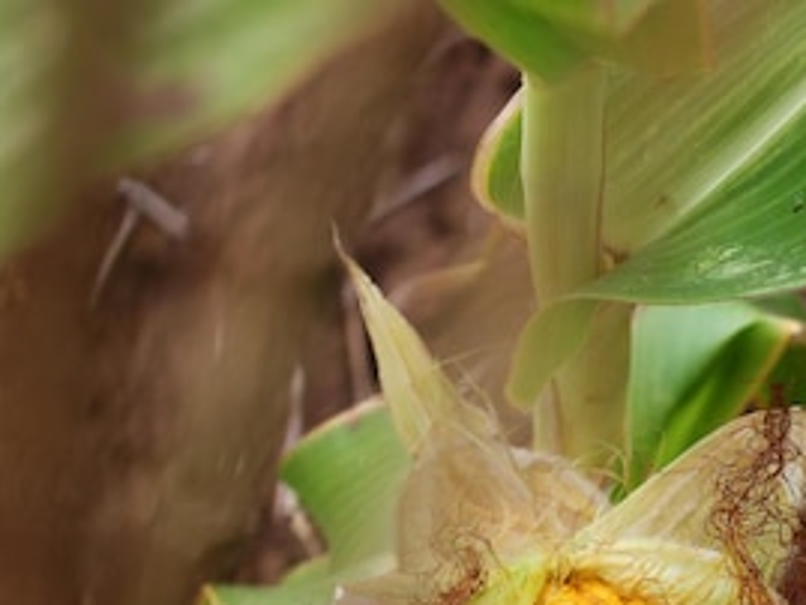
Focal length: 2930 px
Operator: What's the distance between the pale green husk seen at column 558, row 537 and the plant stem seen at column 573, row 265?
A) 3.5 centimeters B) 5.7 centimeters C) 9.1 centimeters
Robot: B
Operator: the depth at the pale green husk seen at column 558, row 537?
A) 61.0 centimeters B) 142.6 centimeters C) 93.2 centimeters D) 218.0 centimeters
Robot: A
